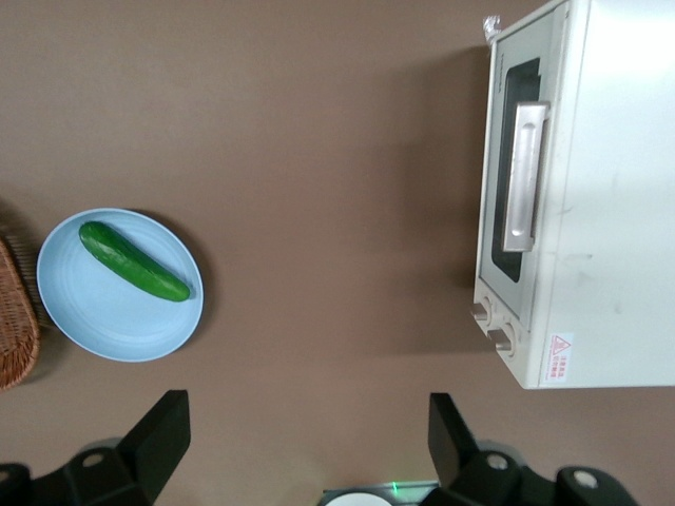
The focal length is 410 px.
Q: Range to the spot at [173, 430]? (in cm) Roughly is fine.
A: That's 13 cm.
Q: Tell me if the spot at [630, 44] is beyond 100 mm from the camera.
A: Yes
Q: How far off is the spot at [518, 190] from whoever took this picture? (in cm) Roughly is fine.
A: Estimated at 36 cm.
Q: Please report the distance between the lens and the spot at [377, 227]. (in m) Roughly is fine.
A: The spot at [377, 227] sits about 0.57 m away.
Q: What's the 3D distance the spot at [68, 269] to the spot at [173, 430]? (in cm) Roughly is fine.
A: They're about 55 cm apart.
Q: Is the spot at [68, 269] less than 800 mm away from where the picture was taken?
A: Yes
